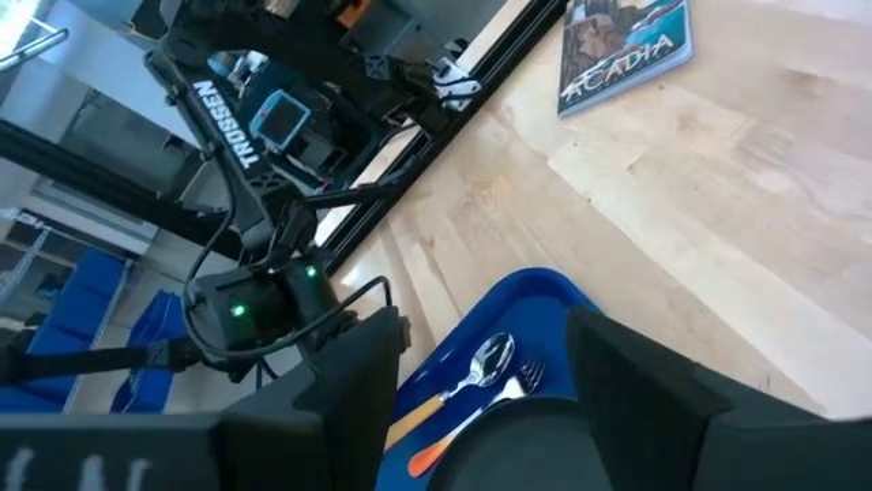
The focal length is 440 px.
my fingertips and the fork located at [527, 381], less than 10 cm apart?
No
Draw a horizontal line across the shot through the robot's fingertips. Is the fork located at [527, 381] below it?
Yes.
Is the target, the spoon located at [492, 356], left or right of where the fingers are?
That's right.
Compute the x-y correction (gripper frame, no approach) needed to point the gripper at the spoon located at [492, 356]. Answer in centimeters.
Move 4.4 cm right and 20.0 cm down.
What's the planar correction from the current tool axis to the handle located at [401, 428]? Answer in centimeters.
Shift 5.1 cm left and 30.3 cm down.
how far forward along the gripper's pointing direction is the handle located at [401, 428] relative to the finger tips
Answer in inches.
Around 11.5 in forward.
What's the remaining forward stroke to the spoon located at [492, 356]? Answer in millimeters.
About 280 mm, forward only.
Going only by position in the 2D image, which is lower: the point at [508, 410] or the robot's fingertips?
In the 2D image, the point at [508, 410] appears lower than the robot's fingertips.
